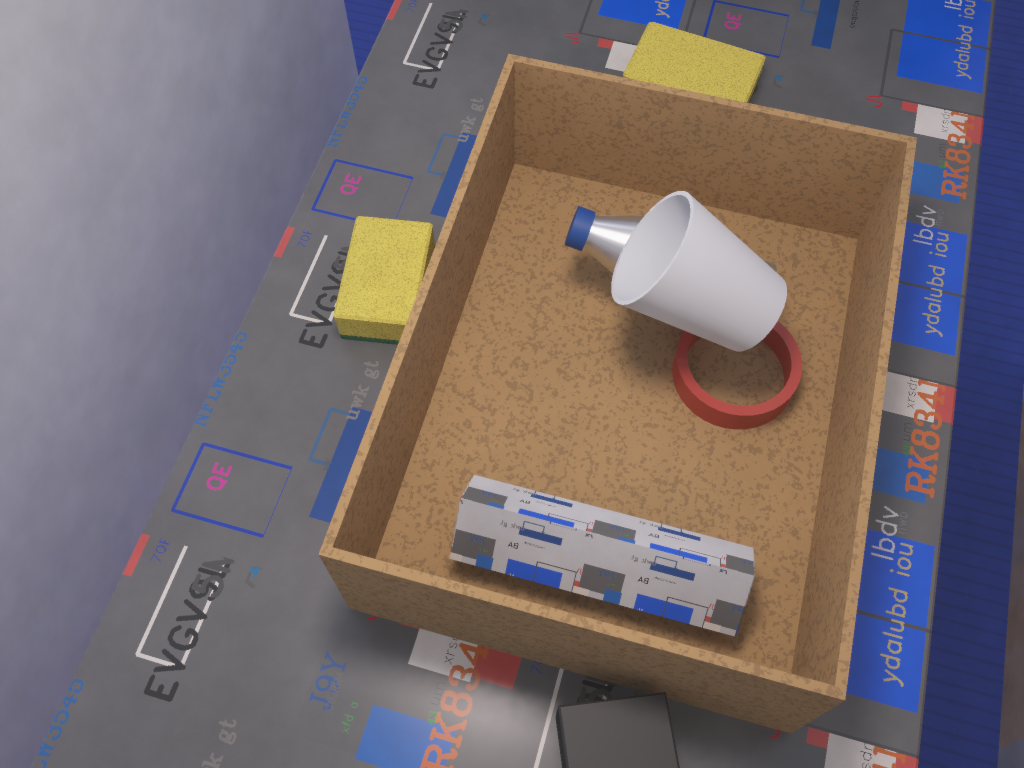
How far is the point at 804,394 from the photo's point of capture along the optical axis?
756 millimetres

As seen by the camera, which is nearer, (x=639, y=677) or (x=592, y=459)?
(x=639, y=677)

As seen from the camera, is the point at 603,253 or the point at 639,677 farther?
the point at 603,253

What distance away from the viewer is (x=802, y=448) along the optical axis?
2.416 ft

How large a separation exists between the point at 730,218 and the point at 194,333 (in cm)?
58.1

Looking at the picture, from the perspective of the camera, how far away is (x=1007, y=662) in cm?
133.1

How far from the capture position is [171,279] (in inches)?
39.48

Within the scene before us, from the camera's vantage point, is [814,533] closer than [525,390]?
Yes

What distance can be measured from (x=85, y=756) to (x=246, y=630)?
12.3cm

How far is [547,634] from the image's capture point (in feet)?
1.96

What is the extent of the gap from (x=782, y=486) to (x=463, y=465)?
22.8 cm

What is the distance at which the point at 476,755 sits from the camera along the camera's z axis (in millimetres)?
644

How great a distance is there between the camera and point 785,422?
74.6 cm

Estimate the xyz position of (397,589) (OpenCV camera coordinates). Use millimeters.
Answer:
(-68, 122, 602)

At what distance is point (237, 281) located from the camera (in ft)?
3.79

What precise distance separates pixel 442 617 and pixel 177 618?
0.622ft

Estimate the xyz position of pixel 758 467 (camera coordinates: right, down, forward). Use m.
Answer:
(0.177, 0.060, 0.730)
